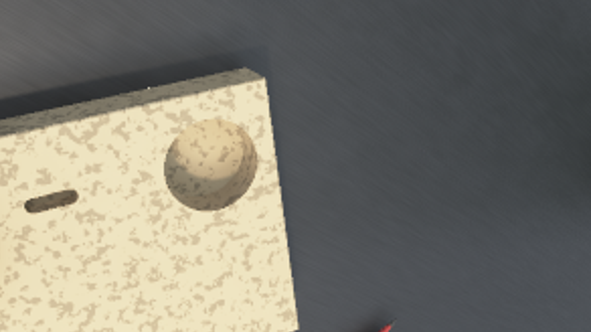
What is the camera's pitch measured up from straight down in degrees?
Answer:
31
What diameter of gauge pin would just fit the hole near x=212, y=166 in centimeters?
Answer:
3.4
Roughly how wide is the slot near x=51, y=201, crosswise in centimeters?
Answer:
0.5
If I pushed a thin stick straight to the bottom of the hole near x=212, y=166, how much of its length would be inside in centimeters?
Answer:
1.6
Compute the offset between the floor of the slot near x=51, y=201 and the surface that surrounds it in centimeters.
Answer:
0.7
